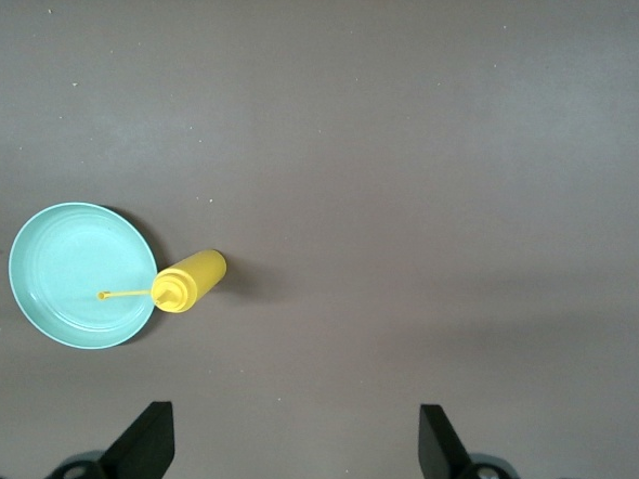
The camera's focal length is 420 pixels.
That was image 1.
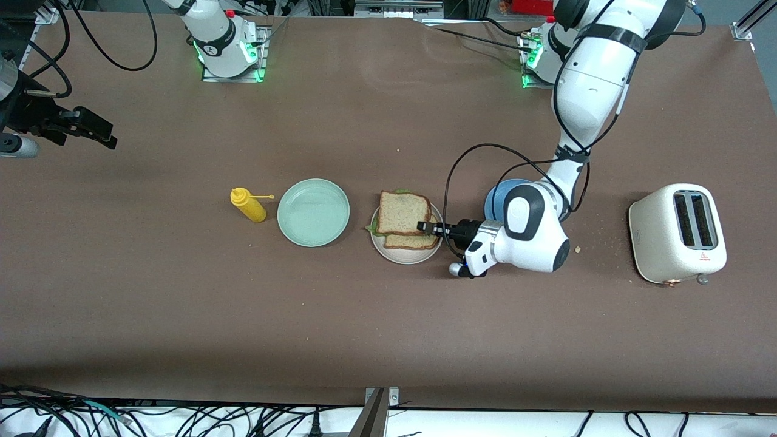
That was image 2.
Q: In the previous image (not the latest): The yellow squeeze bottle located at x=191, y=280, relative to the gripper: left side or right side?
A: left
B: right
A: A
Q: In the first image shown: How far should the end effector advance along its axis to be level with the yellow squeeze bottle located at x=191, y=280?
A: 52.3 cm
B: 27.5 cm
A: B
